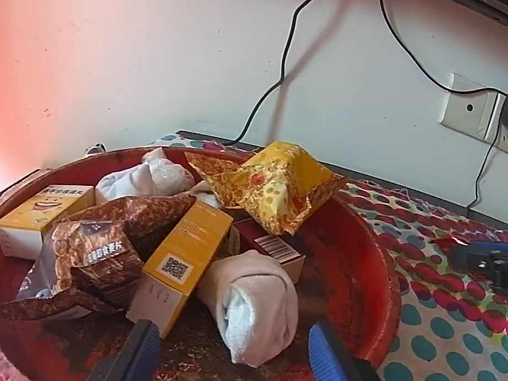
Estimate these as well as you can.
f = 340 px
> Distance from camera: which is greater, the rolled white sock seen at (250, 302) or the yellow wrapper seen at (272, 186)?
yellow wrapper
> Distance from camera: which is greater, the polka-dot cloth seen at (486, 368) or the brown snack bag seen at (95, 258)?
polka-dot cloth
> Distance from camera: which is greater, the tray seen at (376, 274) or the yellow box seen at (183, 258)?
tray
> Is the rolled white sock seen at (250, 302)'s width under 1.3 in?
No.
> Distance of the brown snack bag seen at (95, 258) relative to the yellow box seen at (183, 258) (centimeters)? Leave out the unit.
5.4
